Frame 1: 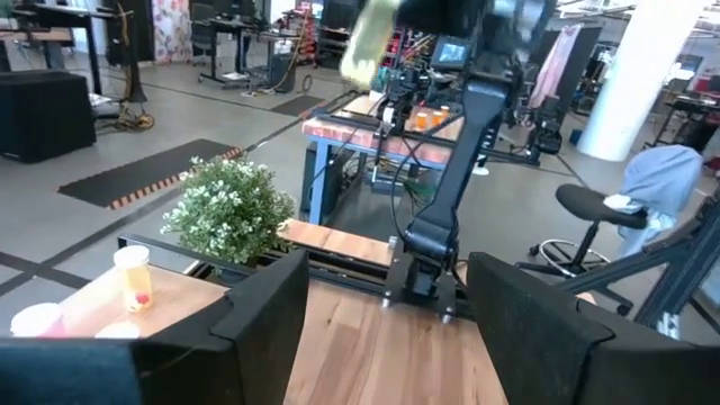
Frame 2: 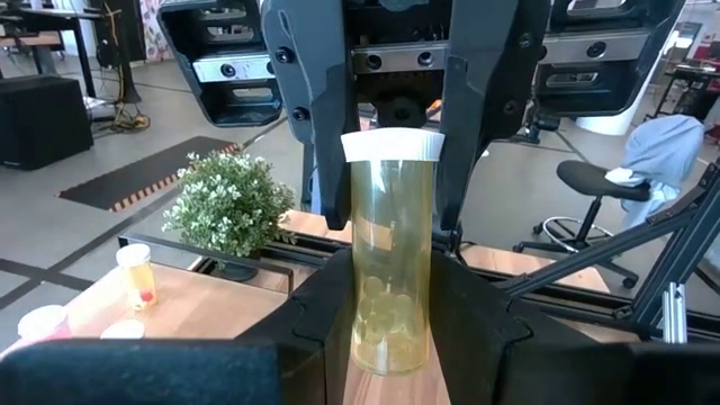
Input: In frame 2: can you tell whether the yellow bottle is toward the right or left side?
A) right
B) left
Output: B
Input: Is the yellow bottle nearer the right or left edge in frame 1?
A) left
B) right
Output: A
